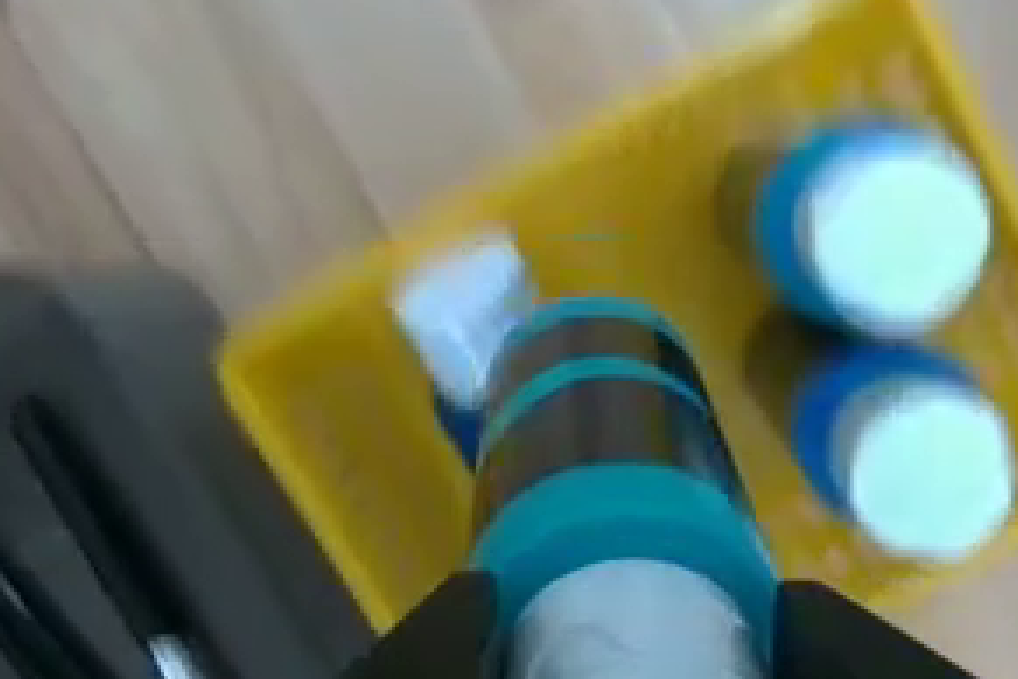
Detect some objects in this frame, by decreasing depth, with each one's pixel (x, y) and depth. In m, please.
1. blue bottle with white cap: [460, 306], 0.214 m
2. blue bottle with white cap: [904, 442], 0.180 m
3. blue bottle with white cap: [872, 229], 0.173 m

